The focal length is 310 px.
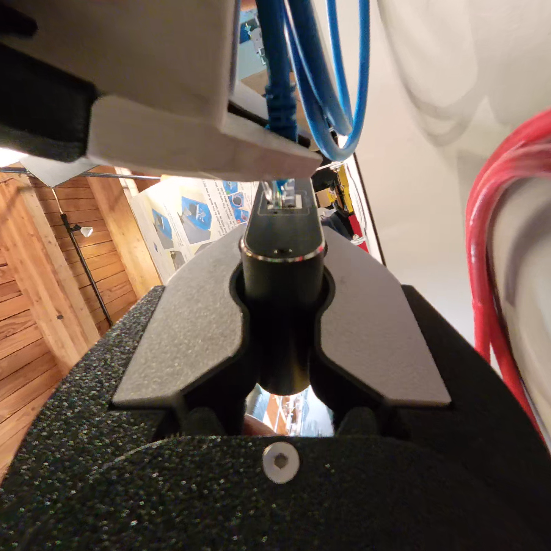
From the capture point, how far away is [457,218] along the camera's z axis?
0.139 meters

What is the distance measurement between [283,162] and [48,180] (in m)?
0.595

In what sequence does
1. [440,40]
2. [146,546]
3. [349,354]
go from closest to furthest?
[146,546]
[349,354]
[440,40]

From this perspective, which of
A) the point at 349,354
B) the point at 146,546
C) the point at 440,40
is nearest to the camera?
the point at 146,546

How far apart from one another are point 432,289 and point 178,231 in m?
0.546

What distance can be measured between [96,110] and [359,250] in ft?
0.280

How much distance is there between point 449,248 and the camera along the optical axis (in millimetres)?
162

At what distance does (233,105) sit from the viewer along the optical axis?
3.49 inches

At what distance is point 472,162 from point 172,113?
10.8cm

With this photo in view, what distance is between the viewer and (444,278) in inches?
7.26

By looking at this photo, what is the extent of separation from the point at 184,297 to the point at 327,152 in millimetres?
65

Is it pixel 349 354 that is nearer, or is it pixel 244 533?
pixel 244 533

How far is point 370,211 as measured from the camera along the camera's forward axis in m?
0.410

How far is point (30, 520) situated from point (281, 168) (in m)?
0.081

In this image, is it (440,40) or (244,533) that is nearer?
(244,533)

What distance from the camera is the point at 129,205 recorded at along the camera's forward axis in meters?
3.532

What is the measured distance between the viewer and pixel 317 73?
0.246 ft

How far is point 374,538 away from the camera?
45mm

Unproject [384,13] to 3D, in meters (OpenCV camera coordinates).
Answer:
(0.056, -0.137, 0.146)

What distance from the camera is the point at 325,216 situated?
110.47 inches

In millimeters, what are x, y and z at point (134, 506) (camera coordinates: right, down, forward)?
(-20, 33, 48)

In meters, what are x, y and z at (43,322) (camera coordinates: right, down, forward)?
(-1.895, 0.353, 2.595)
